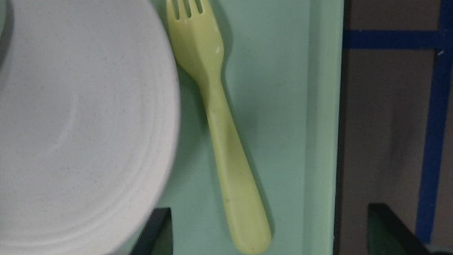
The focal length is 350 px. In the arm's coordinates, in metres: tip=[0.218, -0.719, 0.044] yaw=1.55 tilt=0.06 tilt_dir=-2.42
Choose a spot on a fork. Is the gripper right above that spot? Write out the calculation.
Fork: pixel (197, 44)
Going straight down, the gripper lands at: (266, 189)
Error right in the image ≈ -0.034 m
Error up in the image ≈ 0.080 m
Image right, in the arm's axes = (cos(yaw), sin(yaw)) = (cos(1.55), sin(1.55)) = (0.021, 1.000)
Image up, in the arm's axes = (-sin(yaw), cos(yaw)) = (-1.000, 0.021)
Move = error right × image right + error up × image up = -0.034 × (0.021, 1.000) + 0.080 × (-1.000, 0.021) = (-0.081, -0.032) m
Goal = tip + move = (0.218, -0.719) + (-0.081, -0.032) = (0.137, -0.751) m
Distance to move = √((-0.081)² + (-0.032)²) = 0.087 m
Lined up (within 0.02 m)? 0.087 ≥ 0.02, so no
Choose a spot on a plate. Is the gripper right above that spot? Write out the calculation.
Plate: pixel (89, 83)
Going straight down, the gripper lands at: (266, 189)
Error right in the image ≈ -0.094 m
Error up in the image ≈ 0.061 m
Image right, in the arm's axes = (cos(yaw), sin(yaw)) = (cos(1.55), sin(1.55)) = (0.021, 1.000)
Image up, in the arm's axes = (-sin(yaw), cos(yaw)) = (-1.000, 0.021)
Move = error right × image right + error up × image up = -0.094 × (0.021, 1.000) + 0.061 × (-1.000, 0.021) = (-0.063, -0.093) m
Goal = tip + move = (0.218, -0.719) + (-0.063, -0.093) = (0.155, -0.812) m
Distance to move = √((-0.063)² + (-0.093)²) = 0.112 m
Lined up (within 0.02 m)? 0.112 ≥ 0.02, so no
